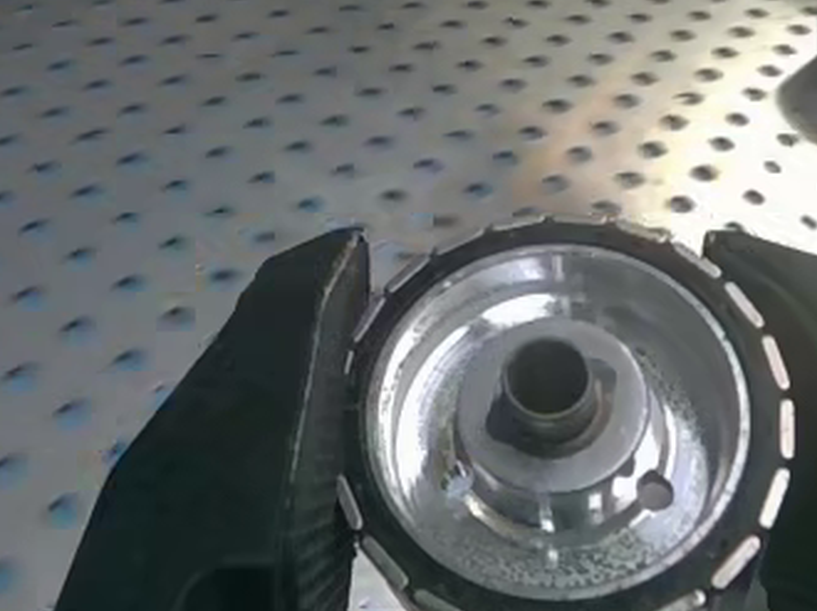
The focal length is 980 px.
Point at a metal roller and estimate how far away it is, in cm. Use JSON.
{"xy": [550, 439], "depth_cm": 7.5}
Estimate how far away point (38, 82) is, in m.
0.266
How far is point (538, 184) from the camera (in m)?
0.253
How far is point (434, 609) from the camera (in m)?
0.072
